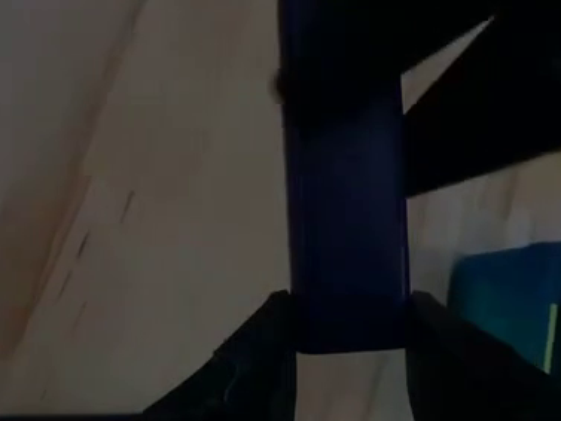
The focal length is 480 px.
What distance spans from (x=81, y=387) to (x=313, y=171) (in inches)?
5.54

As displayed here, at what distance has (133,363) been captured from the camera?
0.193m

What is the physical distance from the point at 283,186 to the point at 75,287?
0.098m

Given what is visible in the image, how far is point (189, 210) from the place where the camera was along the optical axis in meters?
0.207

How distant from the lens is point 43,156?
0.185 m

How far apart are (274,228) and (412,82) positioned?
0.376ft

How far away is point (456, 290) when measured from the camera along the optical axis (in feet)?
0.852

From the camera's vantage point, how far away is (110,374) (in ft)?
0.622

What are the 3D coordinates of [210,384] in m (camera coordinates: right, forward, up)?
(-0.009, 0.064, -0.023)

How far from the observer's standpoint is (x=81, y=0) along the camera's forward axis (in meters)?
0.194

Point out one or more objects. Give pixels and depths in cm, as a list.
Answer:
- purple block (341, 296): 10.0 cm

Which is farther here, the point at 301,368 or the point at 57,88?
the point at 301,368

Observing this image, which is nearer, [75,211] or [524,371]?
[524,371]

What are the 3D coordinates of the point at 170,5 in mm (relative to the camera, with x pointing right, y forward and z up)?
(-46, 209, 86)

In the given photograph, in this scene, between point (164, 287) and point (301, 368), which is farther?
point (301, 368)

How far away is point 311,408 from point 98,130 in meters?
0.155

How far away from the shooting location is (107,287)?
0.628 feet

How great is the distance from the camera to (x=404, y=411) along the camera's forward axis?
24.9cm
